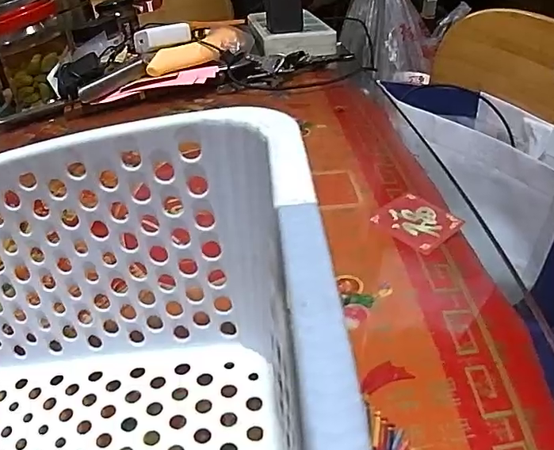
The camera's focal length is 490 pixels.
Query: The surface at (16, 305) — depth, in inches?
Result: around 8.5 inches
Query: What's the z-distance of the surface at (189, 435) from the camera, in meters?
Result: around 0.194 meters
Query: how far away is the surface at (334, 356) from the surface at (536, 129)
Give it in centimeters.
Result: around 54.9 centimeters
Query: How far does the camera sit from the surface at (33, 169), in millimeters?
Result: around 181 millimeters
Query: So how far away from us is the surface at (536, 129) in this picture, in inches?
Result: around 20.5 inches
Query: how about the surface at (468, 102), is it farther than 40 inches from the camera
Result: no
